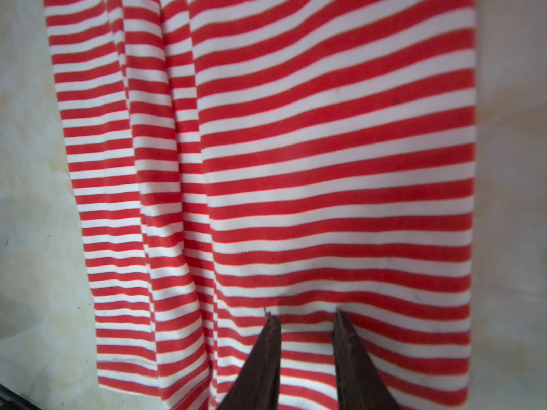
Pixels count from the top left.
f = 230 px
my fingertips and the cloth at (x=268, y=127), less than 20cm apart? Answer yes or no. yes
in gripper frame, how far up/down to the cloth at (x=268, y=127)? up by 6.9cm
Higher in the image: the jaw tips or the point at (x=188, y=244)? the point at (x=188, y=244)
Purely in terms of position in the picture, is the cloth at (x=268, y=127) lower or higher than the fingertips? higher
